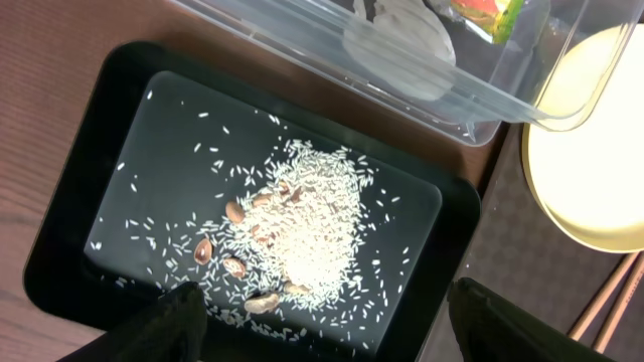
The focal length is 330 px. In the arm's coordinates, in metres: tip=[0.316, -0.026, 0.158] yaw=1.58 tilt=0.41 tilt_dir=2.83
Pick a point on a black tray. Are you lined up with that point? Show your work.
Black tray: at (70, 288)
Spot straight below the gripper: (294, 209)
Error right in the image ≈ -0.162 m
Error up in the image ≈ -0.057 m
Image right, in the arm's axes = (cos(yaw), sin(yaw)) = (cos(1.58), sin(1.58)) = (-0.009, 1.000)
Image up, in the arm's axes = (-sin(yaw), cos(yaw)) = (-1.000, -0.009)
Move = error right · image right + error up · image up = -0.162 · (-0.009, 1.000) + (-0.057) · (-1.000, -0.009) = (0.058, -0.161) m
New position = tip + move = (0.316, -0.026) + (0.058, -0.161) = (0.374, -0.187) m
Length of the move = √(0.058² + (-0.161)²) = 0.171 m
Lined up (within 0.02 m)? 0.171 ≥ 0.02, so no
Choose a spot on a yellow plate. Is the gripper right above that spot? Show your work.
Yellow plate: at (582, 161)
Spot straight below the gripper: (294, 209)
Error right in the image ≈ 0.249 m
Error up in the image ≈ 0.041 m
Image right, in the arm's axes = (cos(yaw), sin(yaw)) = (cos(1.58), sin(1.58)) = (-0.009, 1.000)
Image up, in the arm's axes = (-sin(yaw), cos(yaw)) = (-1.000, -0.009)
Move = error right · image right + error up · image up = 0.249 · (-0.009, 1.000) + 0.041 · (-1.000, -0.009) = (-0.043, 0.249) m
New position = tip + move = (0.316, -0.026) + (-0.043, 0.249) = (0.273, 0.223) m
Length of the move = √((-0.043)² + 0.249²) = 0.253 m
Lined up (within 0.02 m)? 0.253 ≥ 0.02, so no
